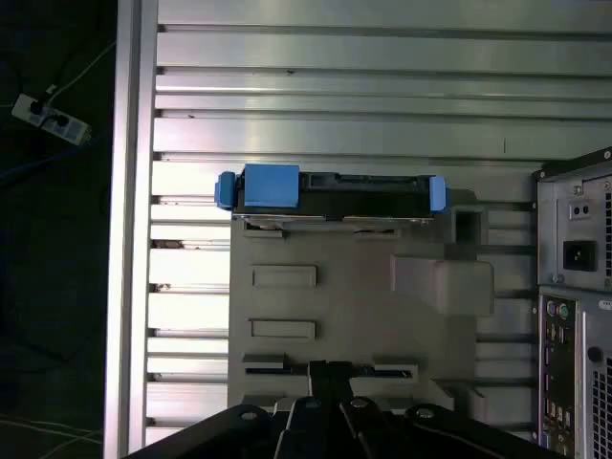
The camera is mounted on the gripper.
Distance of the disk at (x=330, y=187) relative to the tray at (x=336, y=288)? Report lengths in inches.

6.3

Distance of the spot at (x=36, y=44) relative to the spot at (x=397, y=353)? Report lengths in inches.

56.6

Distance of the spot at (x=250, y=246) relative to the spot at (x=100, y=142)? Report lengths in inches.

41.6

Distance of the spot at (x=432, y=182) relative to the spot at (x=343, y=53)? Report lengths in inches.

8.7

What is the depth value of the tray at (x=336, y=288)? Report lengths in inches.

13.1

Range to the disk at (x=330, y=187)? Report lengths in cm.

18.8

